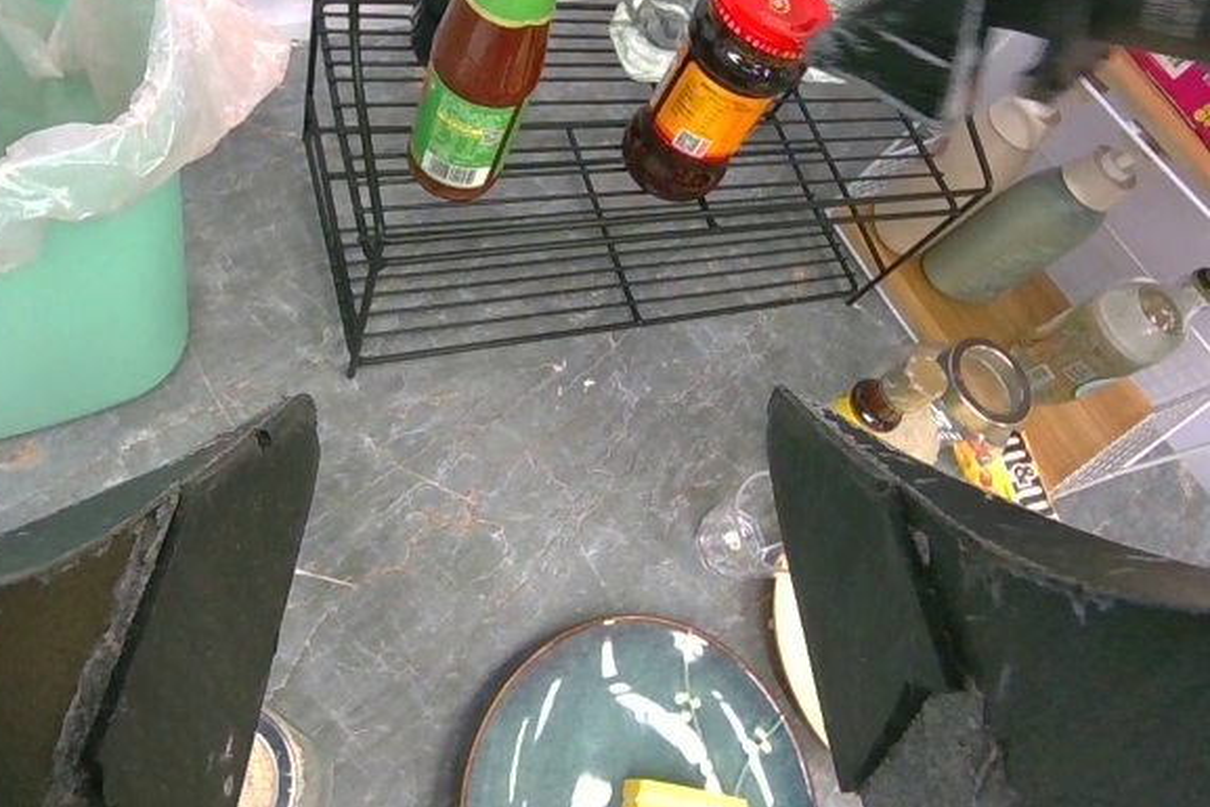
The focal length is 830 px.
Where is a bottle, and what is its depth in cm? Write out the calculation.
Position in the image: (489, 45)
Endpoints: (449, 3), (546, 36)
Size in the image = sqrt((546 - 449)^2 + (36 - 3)^2) = 102 px
Real size: about 4.5 cm
Distance from the camera = focal length * real size / size in the image = 830 * 4.5 / 102 = 36.6 cm
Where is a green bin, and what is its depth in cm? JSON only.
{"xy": [74, 332], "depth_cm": 38.5}
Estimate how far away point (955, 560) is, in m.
0.081
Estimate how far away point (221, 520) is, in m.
0.106
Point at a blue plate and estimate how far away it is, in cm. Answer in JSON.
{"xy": [625, 699], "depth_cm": 48.9}
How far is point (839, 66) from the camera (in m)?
0.344
